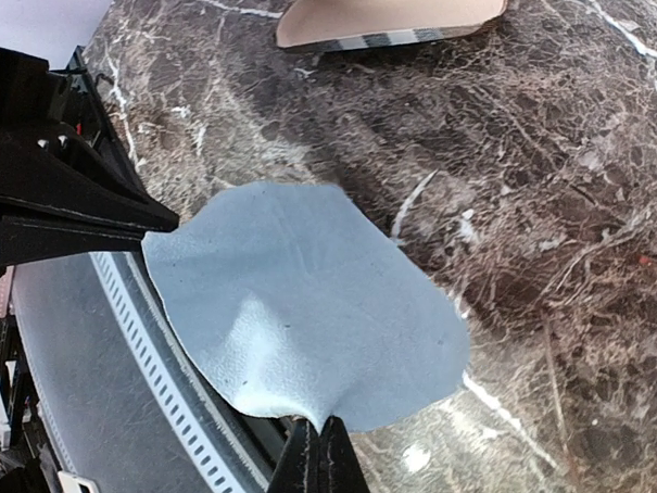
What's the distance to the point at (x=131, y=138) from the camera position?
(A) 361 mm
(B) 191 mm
(A)
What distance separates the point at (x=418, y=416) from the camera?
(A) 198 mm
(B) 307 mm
(A)
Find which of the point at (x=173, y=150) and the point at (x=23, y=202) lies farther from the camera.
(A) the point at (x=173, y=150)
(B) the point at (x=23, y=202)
(A)
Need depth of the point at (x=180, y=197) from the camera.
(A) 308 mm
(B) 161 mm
(A)
